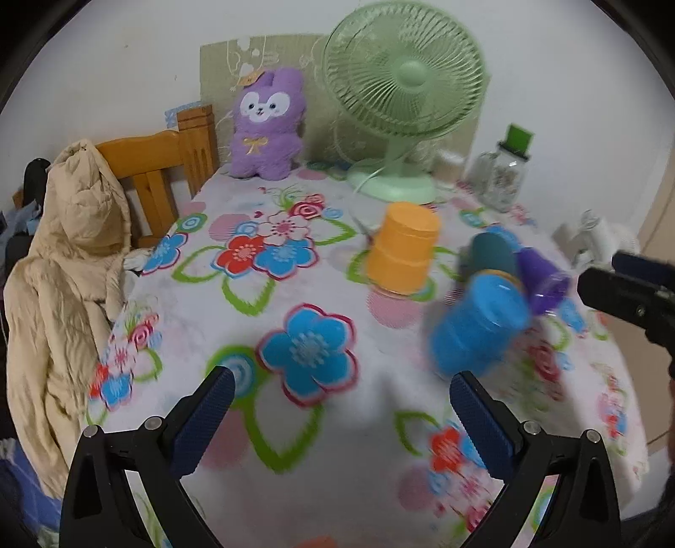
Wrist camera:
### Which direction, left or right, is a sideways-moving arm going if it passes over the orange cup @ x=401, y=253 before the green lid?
right

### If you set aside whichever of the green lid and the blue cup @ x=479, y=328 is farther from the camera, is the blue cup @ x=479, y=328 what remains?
yes

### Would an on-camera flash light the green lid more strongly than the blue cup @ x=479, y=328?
no

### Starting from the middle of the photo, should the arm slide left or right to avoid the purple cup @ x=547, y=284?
left

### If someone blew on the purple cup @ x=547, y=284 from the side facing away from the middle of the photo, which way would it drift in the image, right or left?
left

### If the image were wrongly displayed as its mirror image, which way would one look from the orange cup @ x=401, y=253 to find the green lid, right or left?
left

